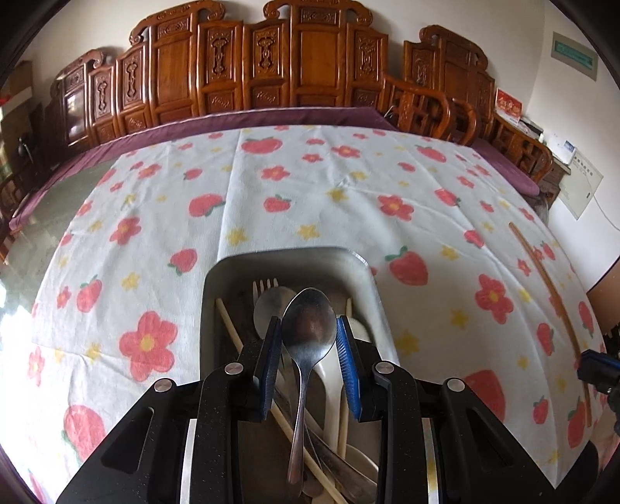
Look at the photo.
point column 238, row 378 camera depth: 72 mm
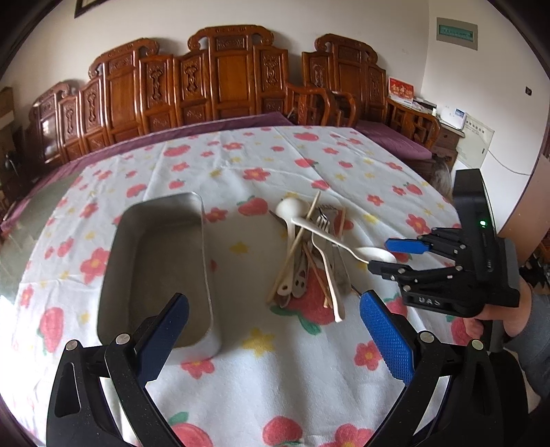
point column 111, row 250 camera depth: 192 mm
